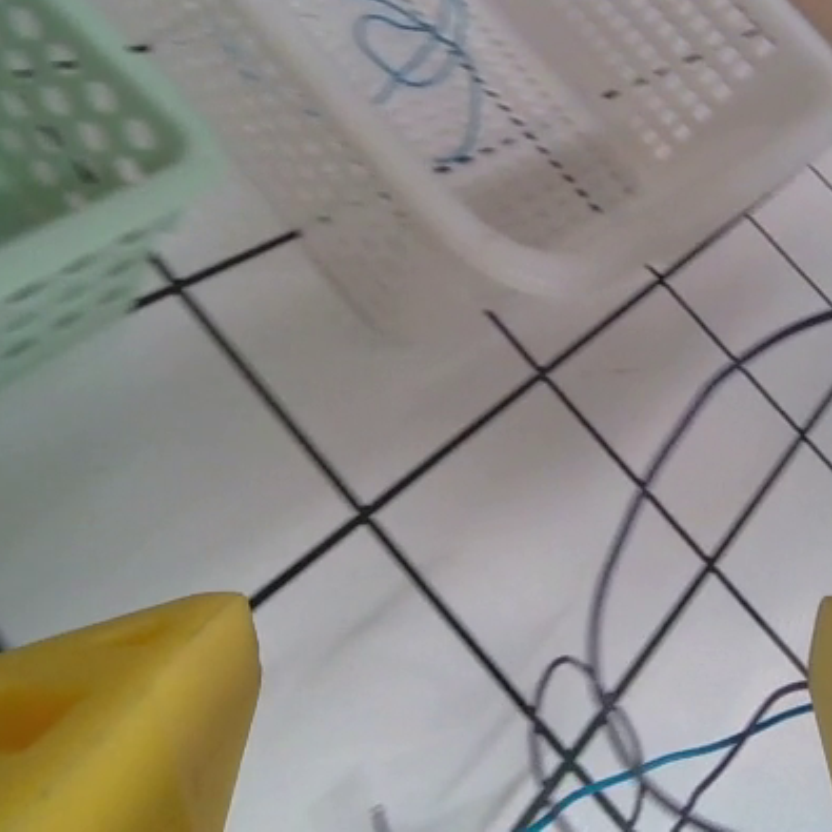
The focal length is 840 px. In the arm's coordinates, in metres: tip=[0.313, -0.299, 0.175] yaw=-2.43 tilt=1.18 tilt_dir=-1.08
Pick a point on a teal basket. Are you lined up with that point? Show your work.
Teal basket: pixel (28, 156)
Where the gripper would land, going straight down: (222, 824)
Offset right in the picture ≈ -0.103 m
Offset up in the picture ≈ 0.168 m
Picture right, in the arm's axes = (cos(yaw), sin(yaw)) = (cos(-2.43), sin(-2.43)) = (-0.757, -0.653)
Picture up, in the arm's axes = (-sin(yaw), cos(yaw)) = (0.653, -0.757)
Move = offset right × picture right + offset up × picture up = -0.103 × (-0.757, -0.653) + 0.168 × (0.653, -0.757) = (0.188, -0.060) m
Target = tip + move = (0.313, -0.299) + (0.188, -0.060) = (0.501, -0.359) m
Distance to move = √(0.188² + (-0.060)²) = 0.197 m
Lined up (within 0.02 m)? 0.197 ≥ 0.02, so no
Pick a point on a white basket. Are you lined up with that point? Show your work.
White basket: pixel (660, 89)
Where the gripper would land, going straight down: (222, 824)
Offset right in the picture ≈ 0.135 m
Offset up in the picture ≈ 0.328 m
Picture right, in the arm's axes = (cos(yaw), sin(yaw)) = (cos(-2.43), sin(-2.43)) = (-0.757, -0.653)
Picture up, in the arm's axes = (-sin(yaw), cos(yaw)) = (0.653, -0.757)
Move = offset right × picture right + offset up × picture up = 0.135 × (-0.757, -0.653) + 0.328 × (0.653, -0.757) = (0.112, -0.336) m
Target = tip + move = (0.313, -0.299) + (0.112, -0.336) = (0.425, -0.635) m
Distance to move = √(0.112² + (-0.336)²) = 0.354 m
Lined up (within 0.02 m)? 0.354 ≥ 0.02, so no
